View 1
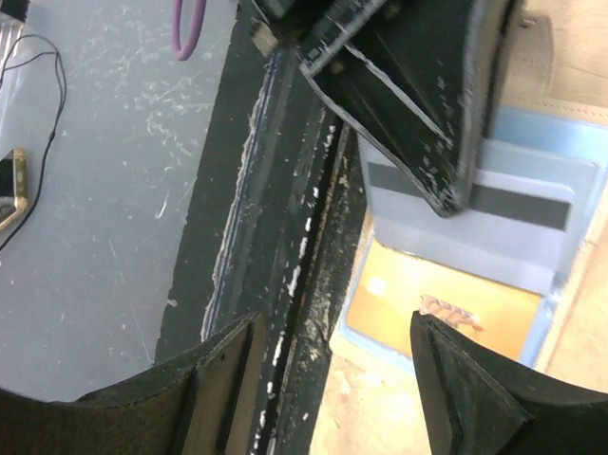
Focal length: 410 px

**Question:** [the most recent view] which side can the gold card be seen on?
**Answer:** right

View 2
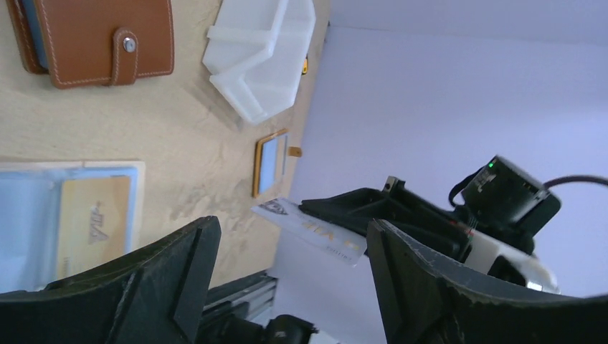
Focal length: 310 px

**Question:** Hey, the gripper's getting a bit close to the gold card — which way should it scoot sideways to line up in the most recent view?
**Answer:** left

